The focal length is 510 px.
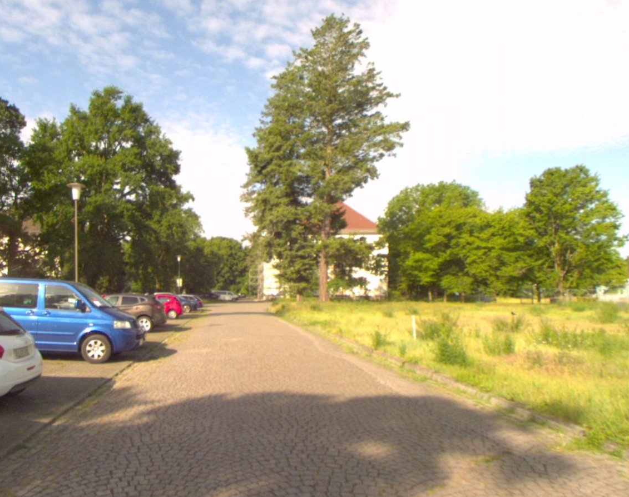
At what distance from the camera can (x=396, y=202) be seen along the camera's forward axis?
82.0 metres

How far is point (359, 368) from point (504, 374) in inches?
119

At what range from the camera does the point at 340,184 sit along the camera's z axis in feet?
168

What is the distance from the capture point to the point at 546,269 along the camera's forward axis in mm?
44677

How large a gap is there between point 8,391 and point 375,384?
630 centimetres

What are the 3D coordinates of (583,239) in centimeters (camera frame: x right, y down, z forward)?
(1949, -40, 4232)

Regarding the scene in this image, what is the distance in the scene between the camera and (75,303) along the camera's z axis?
35.5ft

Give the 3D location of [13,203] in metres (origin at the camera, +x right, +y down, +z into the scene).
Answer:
(-30.02, -4.70, 46.73)

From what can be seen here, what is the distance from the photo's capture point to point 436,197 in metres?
77.0

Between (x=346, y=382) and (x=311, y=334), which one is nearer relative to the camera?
(x=346, y=382)

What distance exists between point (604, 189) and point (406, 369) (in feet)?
135

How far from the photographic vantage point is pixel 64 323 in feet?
34.8

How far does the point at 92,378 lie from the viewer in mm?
9500

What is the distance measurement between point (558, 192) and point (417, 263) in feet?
58.7

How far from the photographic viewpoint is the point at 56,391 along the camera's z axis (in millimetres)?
8156

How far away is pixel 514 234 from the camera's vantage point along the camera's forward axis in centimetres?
5041

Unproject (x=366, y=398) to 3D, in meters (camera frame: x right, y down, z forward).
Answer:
(0.79, 2.42, 8.22)

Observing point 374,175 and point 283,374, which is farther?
point 374,175

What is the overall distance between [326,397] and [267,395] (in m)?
0.96

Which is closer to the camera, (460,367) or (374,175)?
(460,367)

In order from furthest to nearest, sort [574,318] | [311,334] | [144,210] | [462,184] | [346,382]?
1. [462,184]
2. [144,210]
3. [574,318]
4. [311,334]
5. [346,382]

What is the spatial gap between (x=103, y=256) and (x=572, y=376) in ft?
177

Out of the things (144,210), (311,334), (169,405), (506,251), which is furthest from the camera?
(144,210)
